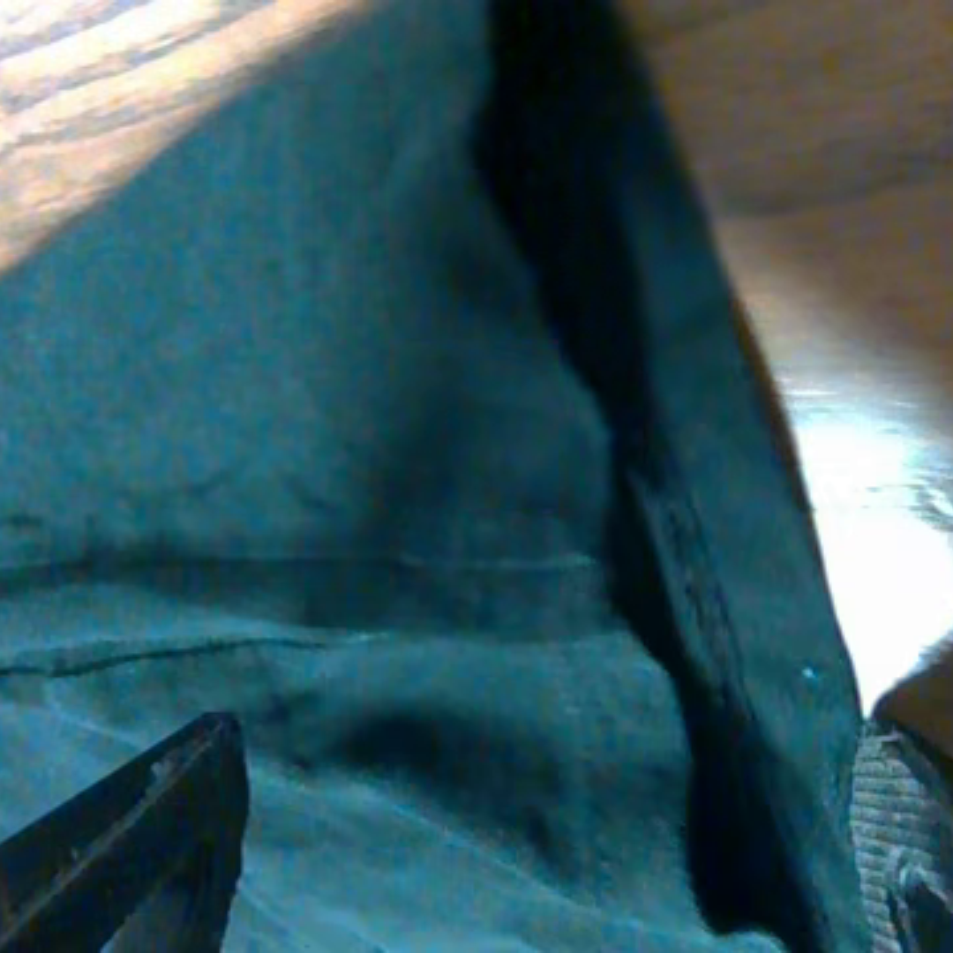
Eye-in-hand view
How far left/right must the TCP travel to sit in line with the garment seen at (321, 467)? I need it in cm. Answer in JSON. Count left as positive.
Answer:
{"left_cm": 3.1}
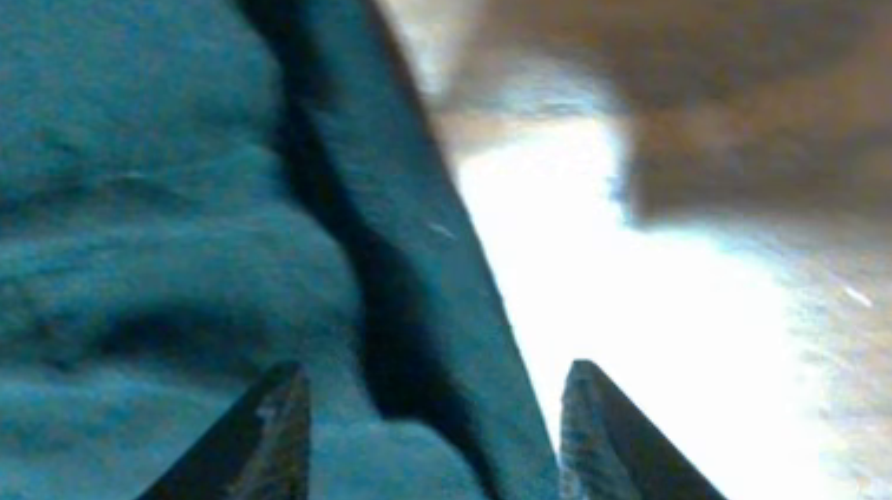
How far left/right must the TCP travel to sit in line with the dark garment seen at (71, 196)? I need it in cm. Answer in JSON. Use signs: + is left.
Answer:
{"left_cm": 6.6}
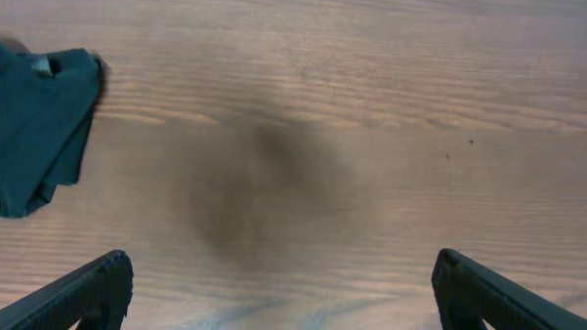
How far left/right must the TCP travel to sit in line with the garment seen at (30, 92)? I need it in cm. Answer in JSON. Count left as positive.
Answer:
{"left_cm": 25.7}
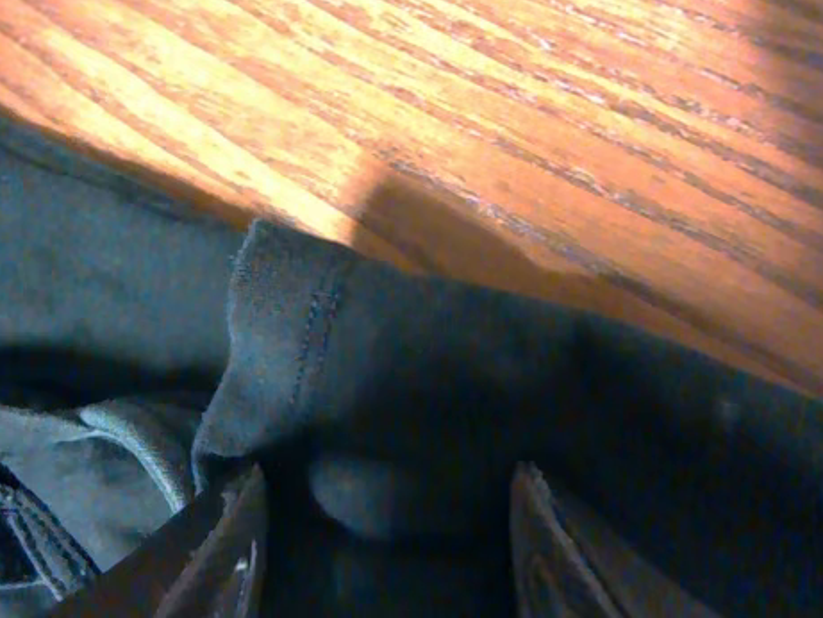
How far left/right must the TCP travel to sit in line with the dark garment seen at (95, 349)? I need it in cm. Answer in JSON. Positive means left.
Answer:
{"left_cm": 5.8}
